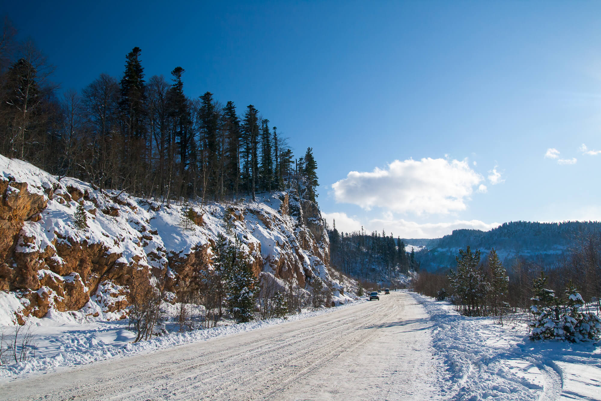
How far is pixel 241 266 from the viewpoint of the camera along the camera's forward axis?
18594 mm

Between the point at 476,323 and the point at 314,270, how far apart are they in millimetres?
28574

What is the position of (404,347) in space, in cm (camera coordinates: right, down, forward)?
(383, 539, 1023)

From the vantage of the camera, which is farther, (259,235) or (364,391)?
(259,235)

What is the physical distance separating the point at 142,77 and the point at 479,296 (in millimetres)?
40282

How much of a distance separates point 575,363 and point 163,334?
555 inches

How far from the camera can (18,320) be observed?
10.8 m

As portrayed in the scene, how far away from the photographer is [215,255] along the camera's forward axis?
77.5 ft

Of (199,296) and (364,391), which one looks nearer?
(364,391)

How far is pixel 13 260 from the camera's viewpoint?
1188cm

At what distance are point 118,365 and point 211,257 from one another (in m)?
16.2

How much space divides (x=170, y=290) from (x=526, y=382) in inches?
769

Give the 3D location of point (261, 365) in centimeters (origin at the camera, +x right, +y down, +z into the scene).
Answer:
(-103, 434, 732)

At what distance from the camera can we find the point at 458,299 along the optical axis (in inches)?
1099

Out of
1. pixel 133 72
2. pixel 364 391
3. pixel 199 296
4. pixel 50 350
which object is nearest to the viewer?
pixel 364 391

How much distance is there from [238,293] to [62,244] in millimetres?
9627

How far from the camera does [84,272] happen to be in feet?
48.0

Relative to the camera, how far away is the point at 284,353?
8633 millimetres

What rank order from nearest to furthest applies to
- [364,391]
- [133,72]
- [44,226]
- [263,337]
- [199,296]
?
1. [364,391]
2. [263,337]
3. [44,226]
4. [199,296]
5. [133,72]

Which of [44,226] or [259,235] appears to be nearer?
[44,226]

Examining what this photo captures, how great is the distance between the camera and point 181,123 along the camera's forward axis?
34344 millimetres

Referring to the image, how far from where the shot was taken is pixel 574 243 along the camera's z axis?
24844 mm

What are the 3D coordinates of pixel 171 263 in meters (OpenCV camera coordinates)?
(-9.48, 4.62, 20.44)
